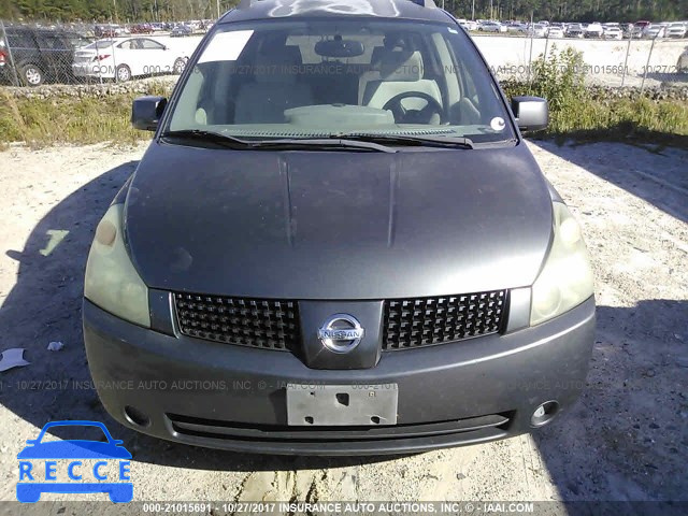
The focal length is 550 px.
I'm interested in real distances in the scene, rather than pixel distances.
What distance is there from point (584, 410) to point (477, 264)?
1197 mm

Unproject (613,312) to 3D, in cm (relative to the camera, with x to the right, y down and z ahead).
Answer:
(166, 33, 338)

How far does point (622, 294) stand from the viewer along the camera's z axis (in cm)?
360

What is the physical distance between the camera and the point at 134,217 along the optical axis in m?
2.10

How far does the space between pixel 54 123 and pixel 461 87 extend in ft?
23.6

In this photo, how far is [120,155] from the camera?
6.87 meters

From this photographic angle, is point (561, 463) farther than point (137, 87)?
No

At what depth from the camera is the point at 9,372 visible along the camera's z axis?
9.36ft

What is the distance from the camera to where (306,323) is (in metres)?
1.77

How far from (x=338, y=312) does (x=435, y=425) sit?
0.55 meters

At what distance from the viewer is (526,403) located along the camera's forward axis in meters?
1.92

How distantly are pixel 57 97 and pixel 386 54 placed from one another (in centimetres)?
979

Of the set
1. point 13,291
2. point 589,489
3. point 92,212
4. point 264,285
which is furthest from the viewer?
point 92,212

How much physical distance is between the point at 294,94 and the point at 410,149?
812 millimetres

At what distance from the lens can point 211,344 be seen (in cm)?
183

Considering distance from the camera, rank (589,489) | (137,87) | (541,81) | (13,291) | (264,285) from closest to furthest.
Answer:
(264,285) → (589,489) → (13,291) → (541,81) → (137,87)

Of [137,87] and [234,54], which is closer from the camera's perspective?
[234,54]

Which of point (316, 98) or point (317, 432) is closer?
point (317, 432)

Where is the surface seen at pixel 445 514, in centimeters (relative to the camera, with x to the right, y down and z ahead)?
(38, 96, 207)

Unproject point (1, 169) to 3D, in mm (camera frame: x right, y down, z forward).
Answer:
(-3922, -1016, 6289)

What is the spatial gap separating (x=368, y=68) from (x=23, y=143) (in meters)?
6.37

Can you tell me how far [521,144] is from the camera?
2.62 metres

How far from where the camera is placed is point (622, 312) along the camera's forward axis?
3.39 metres
